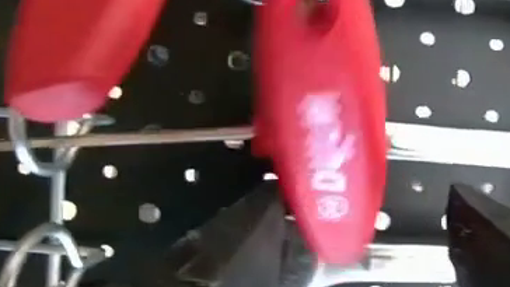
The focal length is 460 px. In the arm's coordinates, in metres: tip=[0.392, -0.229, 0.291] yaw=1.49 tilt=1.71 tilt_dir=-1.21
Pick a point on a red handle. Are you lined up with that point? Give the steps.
Red handle: pixel (339, 238)
Going straight down, the gripper lands at: (351, 203)
Offset right in the image ≈ -0.001 m
Offset up in the image ≈ 0.008 m (measured parallel to the ground, though from here the point appears below the landing spot)
Image right, in the arm's axes = (cos(yaw), sin(yaw)) = (cos(1.49), sin(1.49)) = (0.081, 0.997)
Image up, in the arm's axes = (-sin(yaw), cos(yaw)) = (-0.997, 0.081)
Move = offset right · image right + offset up · image up = -0.001 · (0.081, 0.997) + 0.008 · (-0.997, 0.081) = (-0.008, 0.000) m
Target = tip + move = (0.392, -0.229) + (-0.008, 0.000) = (0.384, -0.229) m
Length of the move = √((-0.008)² + 0.000²) = 0.008 m
Lined up (within 0.02 m)? 0.008 < 0.02, so yes
